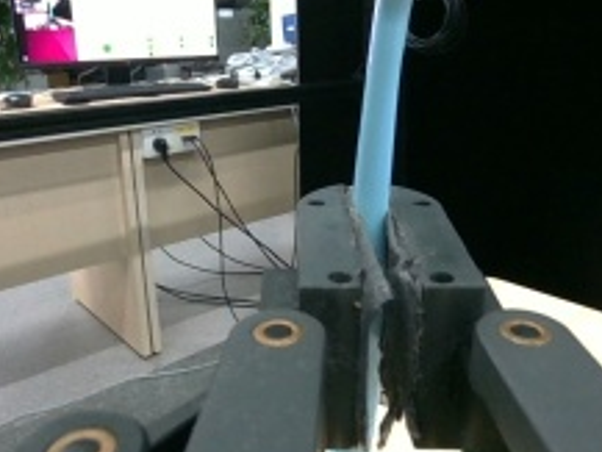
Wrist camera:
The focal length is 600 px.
Between point (439, 195) and point (120, 336), the one that lies farther from the camera is point (120, 336).
From the viewpoint of this photo, point (142, 284) is 1.7 m away.
The distance from the camera to point (417, 65) is 1.4 m.
The distance between the lens and point (267, 159) is 1.8 m.
As far as I can tell, point (276, 164) is 1.8 m from the camera.
The camera's distance to point (559, 151) comes out to 1.2 m.
As the crow flies, point (276, 164) to point (559, 151) is 0.9 m.
